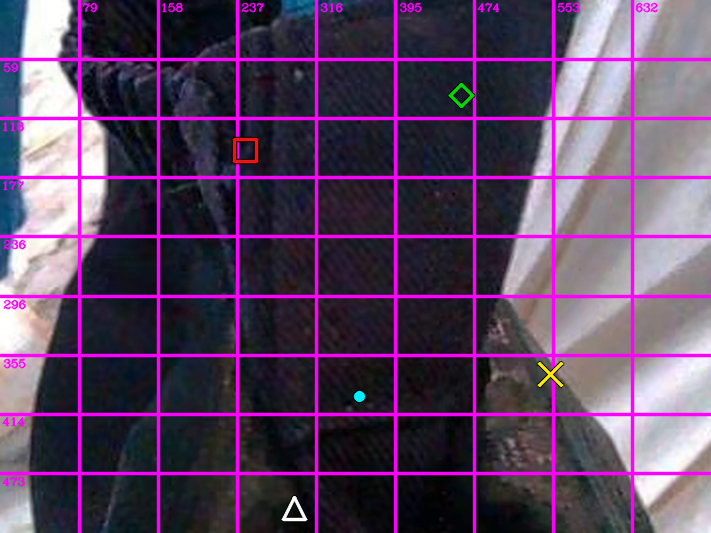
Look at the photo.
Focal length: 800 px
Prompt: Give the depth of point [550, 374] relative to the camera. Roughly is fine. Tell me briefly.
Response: Roughly 7cm from the viewpoint.

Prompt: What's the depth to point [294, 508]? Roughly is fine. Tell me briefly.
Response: About 6cm from the camera.

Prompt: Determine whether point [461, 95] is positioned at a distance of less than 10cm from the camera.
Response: Yes.

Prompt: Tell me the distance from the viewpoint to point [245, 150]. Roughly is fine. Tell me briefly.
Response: I'd estimate 6cm.

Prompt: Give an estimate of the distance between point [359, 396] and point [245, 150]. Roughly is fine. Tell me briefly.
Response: Around 2cm, point to point.

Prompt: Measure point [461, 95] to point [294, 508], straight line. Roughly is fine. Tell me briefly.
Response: Approximately 3cm.

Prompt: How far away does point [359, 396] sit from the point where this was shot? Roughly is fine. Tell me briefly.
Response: About 6cm from the camera.

